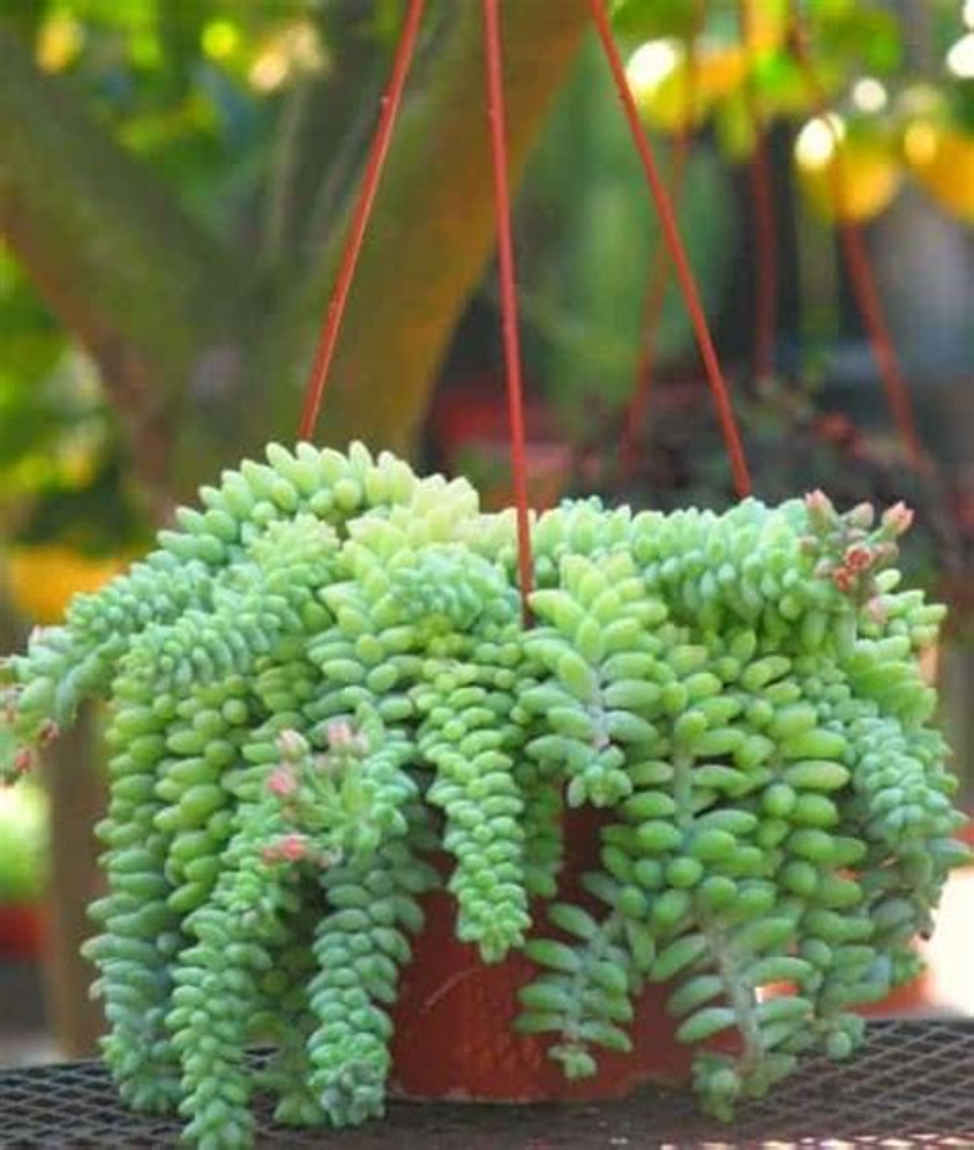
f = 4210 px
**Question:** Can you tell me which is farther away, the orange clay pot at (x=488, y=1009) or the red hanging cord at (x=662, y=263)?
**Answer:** red hanging cord

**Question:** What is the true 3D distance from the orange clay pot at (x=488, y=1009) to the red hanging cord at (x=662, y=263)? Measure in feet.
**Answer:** 2.5

